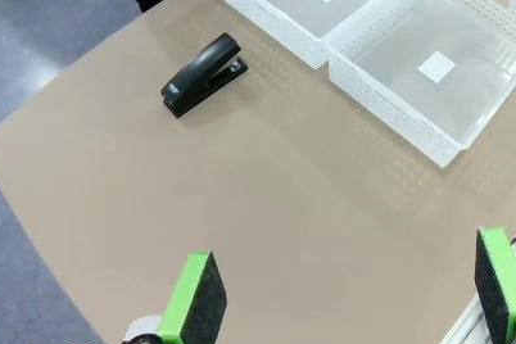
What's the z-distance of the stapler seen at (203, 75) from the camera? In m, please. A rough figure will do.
approximately 0.56 metres
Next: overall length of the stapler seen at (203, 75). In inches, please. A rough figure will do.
approximately 5 inches
